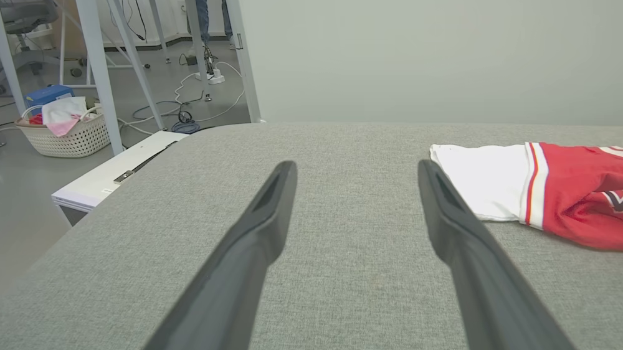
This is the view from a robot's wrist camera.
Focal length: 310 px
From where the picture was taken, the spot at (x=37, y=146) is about 1.252 m away.
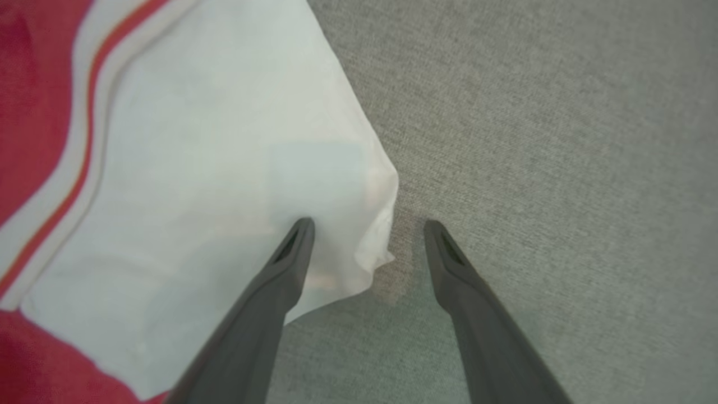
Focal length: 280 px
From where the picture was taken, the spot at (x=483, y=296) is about 0.073 m away.
